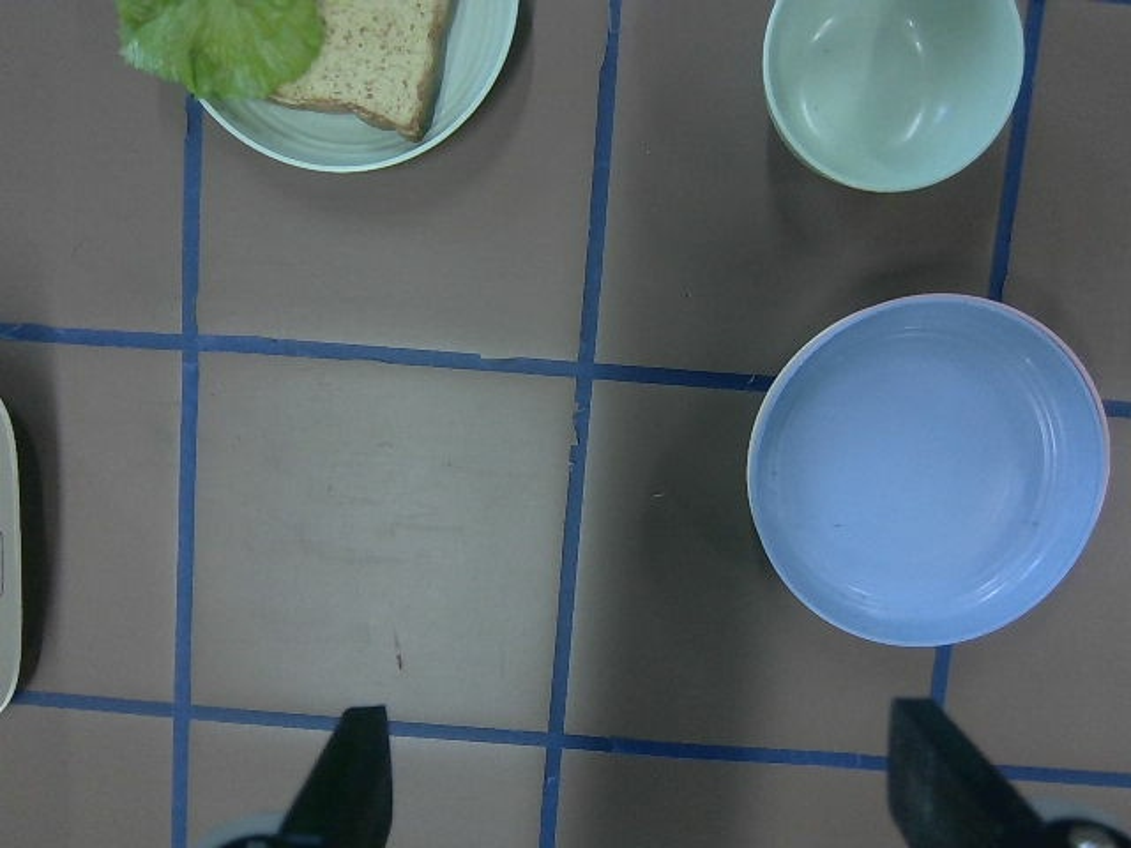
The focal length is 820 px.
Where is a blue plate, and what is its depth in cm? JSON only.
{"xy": [928, 460], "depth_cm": 50.0}
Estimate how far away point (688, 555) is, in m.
0.512
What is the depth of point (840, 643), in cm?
51.9
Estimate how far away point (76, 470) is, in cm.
50.8
